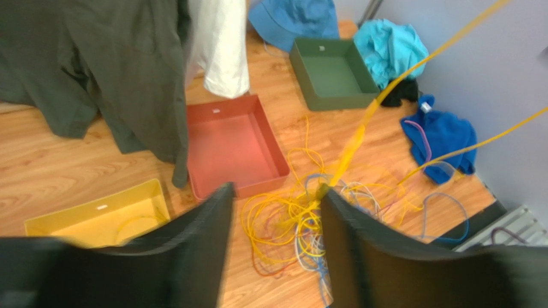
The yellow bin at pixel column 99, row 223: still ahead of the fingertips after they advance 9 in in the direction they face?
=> nope
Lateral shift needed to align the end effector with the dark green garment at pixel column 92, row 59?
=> 11.2 in left
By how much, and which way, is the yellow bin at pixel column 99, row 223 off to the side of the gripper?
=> 11.8 in left
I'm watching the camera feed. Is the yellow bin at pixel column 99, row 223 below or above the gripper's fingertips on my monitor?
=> below
